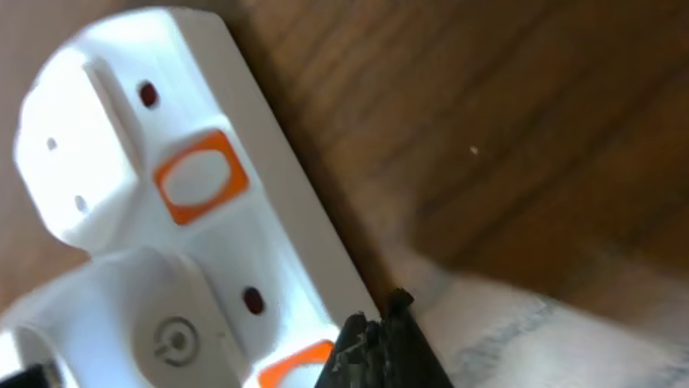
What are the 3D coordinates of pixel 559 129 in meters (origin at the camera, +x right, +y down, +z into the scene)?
(0.042, -0.013, 0.091)

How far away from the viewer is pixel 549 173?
0.094 m

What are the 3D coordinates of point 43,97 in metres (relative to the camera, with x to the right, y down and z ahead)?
(-0.080, -0.026, 0.130)

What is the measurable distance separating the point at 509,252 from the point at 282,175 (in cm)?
5.5

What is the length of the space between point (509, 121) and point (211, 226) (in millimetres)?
70

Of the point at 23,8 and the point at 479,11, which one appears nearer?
the point at 479,11

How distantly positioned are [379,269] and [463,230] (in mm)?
25

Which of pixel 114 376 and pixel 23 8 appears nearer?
pixel 114 376

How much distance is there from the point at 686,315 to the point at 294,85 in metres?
0.097

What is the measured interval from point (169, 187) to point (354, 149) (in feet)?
0.147

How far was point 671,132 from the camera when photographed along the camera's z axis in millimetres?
82

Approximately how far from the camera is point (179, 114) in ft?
0.374

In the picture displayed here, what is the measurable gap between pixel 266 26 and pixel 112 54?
1.48 inches

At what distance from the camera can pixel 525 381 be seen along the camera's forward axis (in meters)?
0.107

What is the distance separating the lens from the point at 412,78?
105 millimetres

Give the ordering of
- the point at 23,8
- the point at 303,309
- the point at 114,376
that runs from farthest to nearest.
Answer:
the point at 23,8 > the point at 303,309 > the point at 114,376

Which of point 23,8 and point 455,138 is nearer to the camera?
point 455,138

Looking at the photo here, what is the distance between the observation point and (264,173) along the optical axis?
0.113 meters

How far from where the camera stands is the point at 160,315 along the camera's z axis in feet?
0.308

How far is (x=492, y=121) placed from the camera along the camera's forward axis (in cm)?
9.8

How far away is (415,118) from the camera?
0.107 metres

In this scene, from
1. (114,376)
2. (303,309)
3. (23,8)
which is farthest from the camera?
(23,8)

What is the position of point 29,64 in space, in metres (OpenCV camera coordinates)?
(-0.117, -0.048, 0.182)
